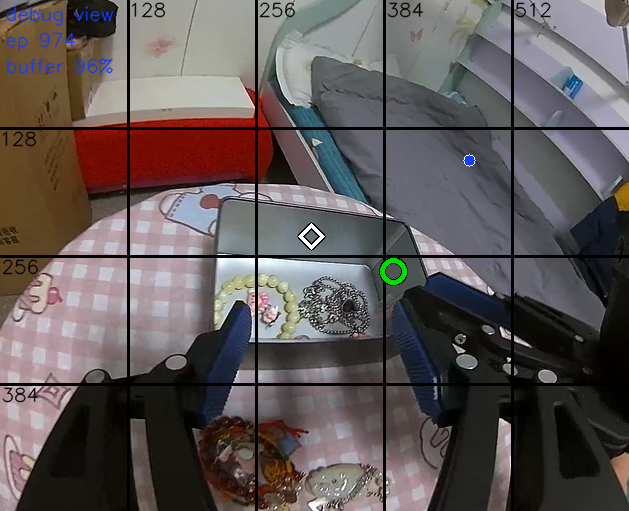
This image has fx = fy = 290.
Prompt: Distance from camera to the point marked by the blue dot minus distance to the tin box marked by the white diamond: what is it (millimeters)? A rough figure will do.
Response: 824 mm

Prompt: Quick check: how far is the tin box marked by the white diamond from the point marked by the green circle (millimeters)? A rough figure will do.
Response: 75 mm

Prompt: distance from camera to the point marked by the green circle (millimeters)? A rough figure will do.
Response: 236 mm

